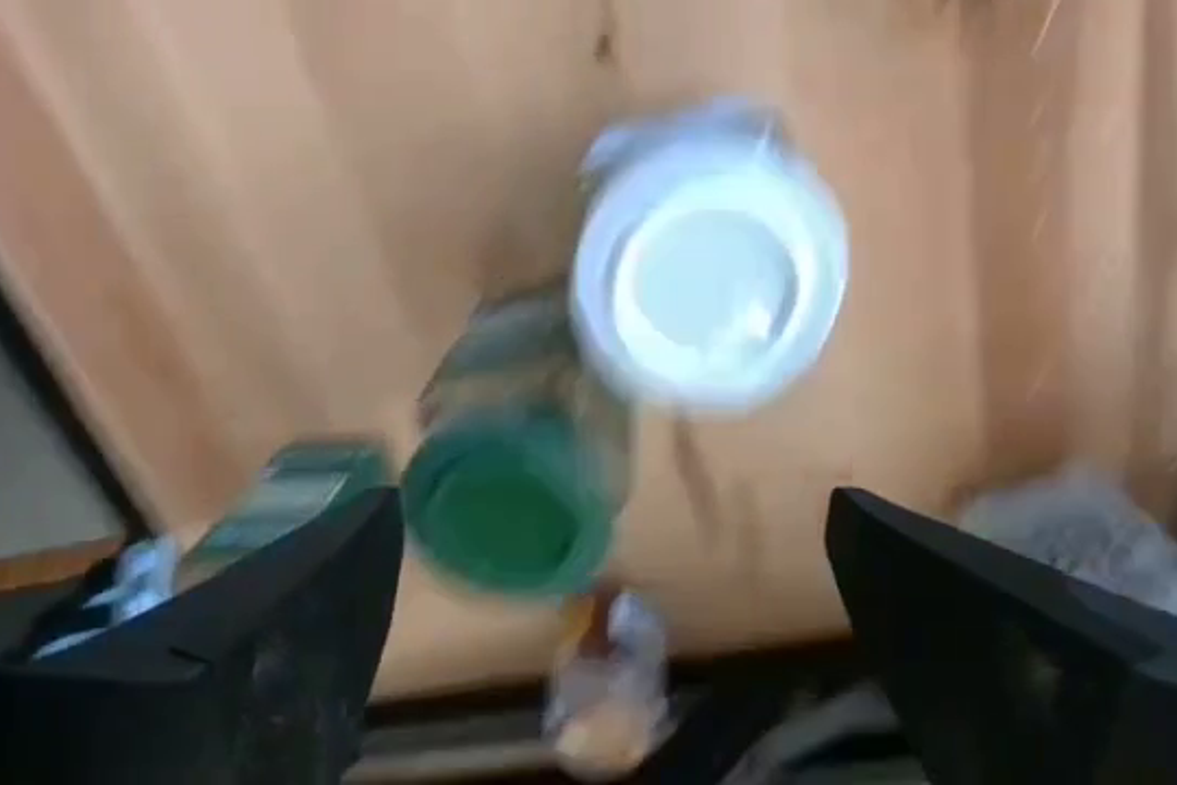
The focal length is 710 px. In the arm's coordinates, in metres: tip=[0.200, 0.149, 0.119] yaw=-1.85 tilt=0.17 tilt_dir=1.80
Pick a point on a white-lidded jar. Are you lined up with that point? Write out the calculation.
White-lidded jar: pixel (707, 258)
Spot straight below the gripper: (646, 279)
Offset right in the image ≈ 0.011 m
Offset up in the image ≈ 0.033 m
Image right, in the arm's axes = (cos(yaw), sin(yaw)) = (cos(-1.85), sin(-1.85)) = (-0.276, -0.961)
Image up, in the arm's axes = (-sin(yaw), cos(yaw)) = (0.961, -0.276)
Move = offset right × image right + offset up × image up = 0.011 × (-0.276, -0.961) + 0.033 × (0.961, -0.276) = (0.029, -0.020) m
Target = tip + move = (0.200, 0.149) + (0.029, -0.020) = (0.229, 0.129) m
Length of the move = √(0.029² + (-0.020)²) = 0.035 m
Lined up (within 0.02 m)? 0.035 ≥ 0.02, so no
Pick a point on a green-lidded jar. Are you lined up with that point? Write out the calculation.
Green-lidded jar: pixel (504, 485)
Spot straight below the gripper: (646, 279)
Offset right in the image ≈ -0.024 m
Offset up in the image ≈ -0.014 m
Image right, in the arm's axes = (cos(yaw), sin(yaw)) = (cos(-1.85), sin(-1.85)) = (-0.276, -0.961)
Image up, in the arm's axes = (-sin(yaw), cos(yaw)) = (0.961, -0.276)
Move = offset right × image right + offset up × image up = -0.024 × (-0.276, -0.961) + (-0.014) × (0.961, -0.276) = (-0.007, 0.027) m
Target = tip + move = (0.200, 0.149) + (-0.007, 0.027) = (0.193, 0.176) m
Length of the move = √((-0.007)² + 0.027²) = 0.028 m
Lined up (within 0.02 m)? 0.028 ≥ 0.02, so no
